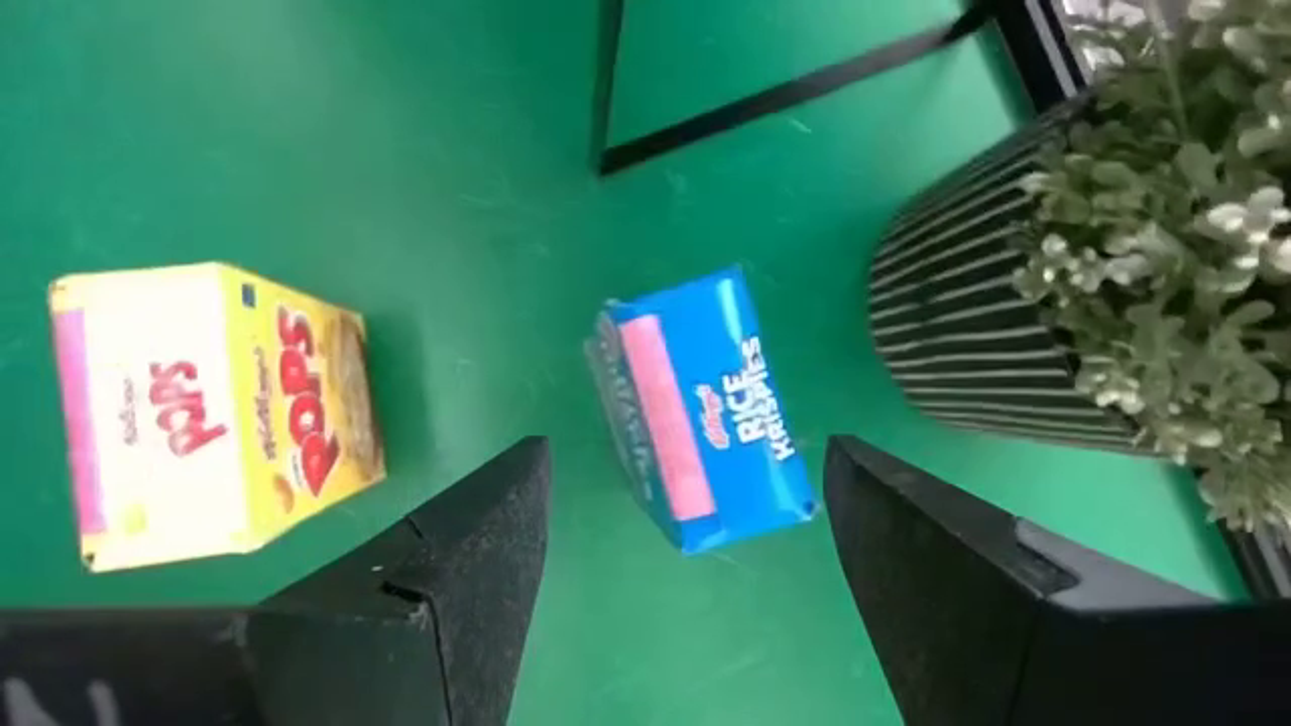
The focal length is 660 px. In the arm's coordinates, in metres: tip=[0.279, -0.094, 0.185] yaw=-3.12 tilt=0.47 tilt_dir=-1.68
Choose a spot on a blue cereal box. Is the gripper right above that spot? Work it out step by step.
Blue cereal box: at (694, 436)
Spot straight below the gripper: (665, 454)
Offset right in the image ≈ 0.008 m
Offset up in the image ≈ 0.005 m
Image right, in the arm's axes = (cos(yaw), sin(yaw)) = (cos(-3.12), sin(-3.12)) = (-1.000, -0.022)
Image up, in the arm's axes = (-sin(yaw), cos(yaw)) = (0.022, -1.000)
Move = offset right × image right + offset up × image up = 0.008 × (-1.000, -0.022) + 0.005 × (0.022, -1.000) = (-0.008, -0.005) m
Target = tip + move = (0.279, -0.094) + (-0.008, -0.005) = (0.271, -0.099) m
Length of the move = √((-0.008)² + (-0.005)²) = 0.009 m
Lined up (within 0.02 m)? 0.009 < 0.02, so yes
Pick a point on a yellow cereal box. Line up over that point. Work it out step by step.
Yellow cereal box: at (212, 436)
Spot straight below the gripper: (665, 454)
Offset right in the image ≈ -0.115 m
Offset up in the image ≈ 0.004 m
Image right, in the arm's axes = (cos(yaw), sin(yaw)) = (cos(-3.12), sin(-3.12)) = (-1.000, -0.022)
Image up, in the arm's axes = (-sin(yaw), cos(yaw)) = (0.022, -1.000)
Move = offset right × image right + offset up × image up = -0.115 × (-1.000, -0.022) + 0.004 × (0.022, -1.000) = (0.115, -0.001) m
Target = tip + move = (0.279, -0.094) + (0.115, -0.001) = (0.394, -0.095) m
Length of the move = √(0.115² + (-0.001)²) = 0.115 m
Lined up already (within 0.02 m)? 0.115 ≥ 0.02, so no
